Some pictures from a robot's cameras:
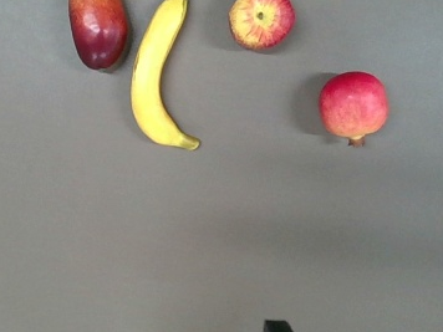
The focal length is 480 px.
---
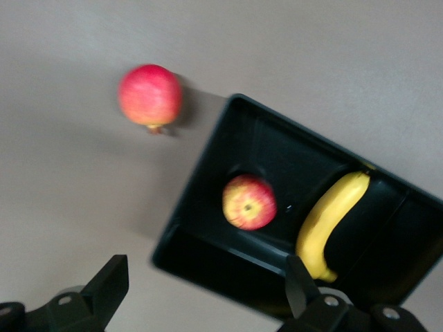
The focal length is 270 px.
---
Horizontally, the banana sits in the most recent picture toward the right.
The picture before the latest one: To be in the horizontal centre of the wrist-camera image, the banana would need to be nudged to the right.
